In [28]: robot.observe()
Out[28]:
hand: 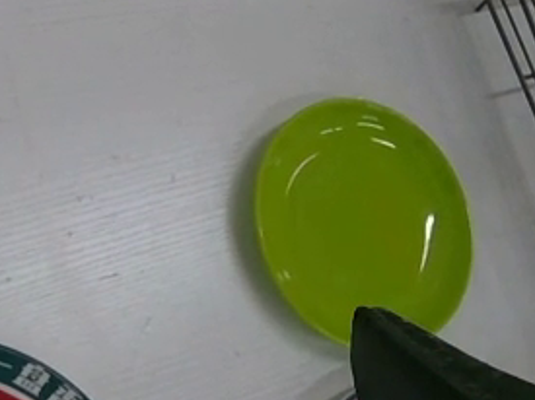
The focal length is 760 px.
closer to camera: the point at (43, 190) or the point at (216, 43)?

the point at (43, 190)

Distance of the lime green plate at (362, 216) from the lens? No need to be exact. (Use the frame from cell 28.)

around 18 inches

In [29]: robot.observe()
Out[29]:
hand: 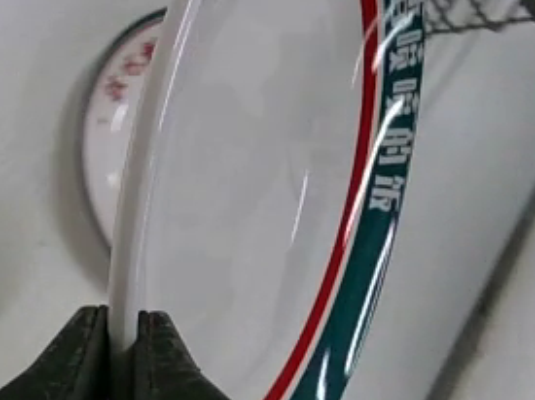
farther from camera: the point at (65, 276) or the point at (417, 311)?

the point at (417, 311)

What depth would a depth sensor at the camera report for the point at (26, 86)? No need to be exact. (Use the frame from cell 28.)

around 15 inches

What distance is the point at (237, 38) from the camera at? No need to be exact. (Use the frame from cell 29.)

around 8 inches

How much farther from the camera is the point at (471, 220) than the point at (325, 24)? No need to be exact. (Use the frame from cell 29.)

around 14 inches

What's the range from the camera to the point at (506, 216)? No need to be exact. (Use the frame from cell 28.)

around 21 inches

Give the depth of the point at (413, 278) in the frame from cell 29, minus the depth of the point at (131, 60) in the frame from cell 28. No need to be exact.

5 inches

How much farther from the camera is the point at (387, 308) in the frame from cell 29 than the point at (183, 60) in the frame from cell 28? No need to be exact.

3 inches

